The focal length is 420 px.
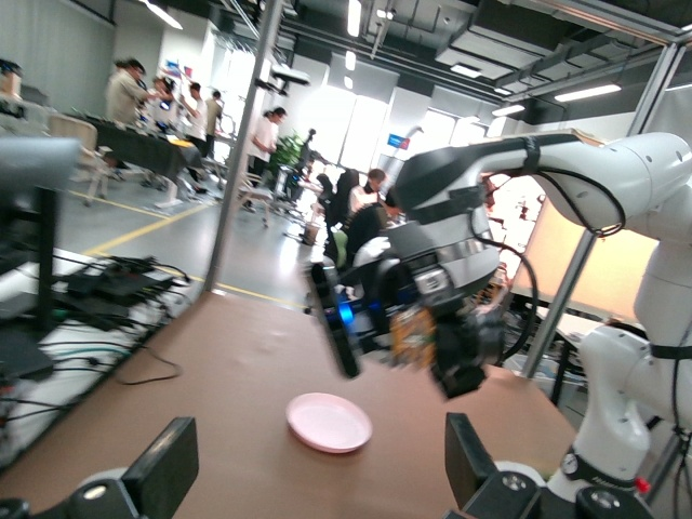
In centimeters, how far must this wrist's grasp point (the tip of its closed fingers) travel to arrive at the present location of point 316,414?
83.0

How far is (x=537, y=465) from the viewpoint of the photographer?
3.319 feet

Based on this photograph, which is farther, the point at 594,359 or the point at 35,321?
the point at 594,359

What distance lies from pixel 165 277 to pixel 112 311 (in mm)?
290

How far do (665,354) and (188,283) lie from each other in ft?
4.175

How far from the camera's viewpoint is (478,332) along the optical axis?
412mm

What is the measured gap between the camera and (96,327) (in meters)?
1.014

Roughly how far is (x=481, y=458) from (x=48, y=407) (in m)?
0.864

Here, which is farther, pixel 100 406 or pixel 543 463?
pixel 543 463

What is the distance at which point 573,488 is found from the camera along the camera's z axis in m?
0.836

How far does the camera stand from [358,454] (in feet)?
2.827

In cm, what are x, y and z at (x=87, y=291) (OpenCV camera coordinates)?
(-67.7, 7.0, 107.3)

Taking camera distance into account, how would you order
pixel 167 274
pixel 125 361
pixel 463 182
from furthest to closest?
pixel 167 274, pixel 125 361, pixel 463 182

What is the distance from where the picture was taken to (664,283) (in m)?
0.690

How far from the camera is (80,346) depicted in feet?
3.041

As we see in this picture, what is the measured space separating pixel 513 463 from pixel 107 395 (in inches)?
35.31

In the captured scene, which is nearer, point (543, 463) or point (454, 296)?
point (454, 296)

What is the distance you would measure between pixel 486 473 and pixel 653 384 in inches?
31.64

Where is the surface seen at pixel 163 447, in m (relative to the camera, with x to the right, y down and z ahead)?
(-0.056, 0.056, 0.127)

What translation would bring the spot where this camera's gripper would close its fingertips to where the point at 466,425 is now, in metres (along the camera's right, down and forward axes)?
(0.049, -0.009, -0.026)

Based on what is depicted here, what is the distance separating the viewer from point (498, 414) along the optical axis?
1201mm

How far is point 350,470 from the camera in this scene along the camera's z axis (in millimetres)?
810

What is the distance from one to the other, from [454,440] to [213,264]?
135.6 cm

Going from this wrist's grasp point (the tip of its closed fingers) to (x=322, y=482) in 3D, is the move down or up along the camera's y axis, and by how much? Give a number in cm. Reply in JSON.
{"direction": "down", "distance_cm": 33.7}

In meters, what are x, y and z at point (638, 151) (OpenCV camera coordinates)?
(0.384, -0.149, 0.552)

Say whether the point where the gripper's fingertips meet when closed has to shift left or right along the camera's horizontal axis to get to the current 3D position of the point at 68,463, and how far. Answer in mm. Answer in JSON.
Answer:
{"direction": "left", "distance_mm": 429}

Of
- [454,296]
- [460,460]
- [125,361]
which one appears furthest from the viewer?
[125,361]
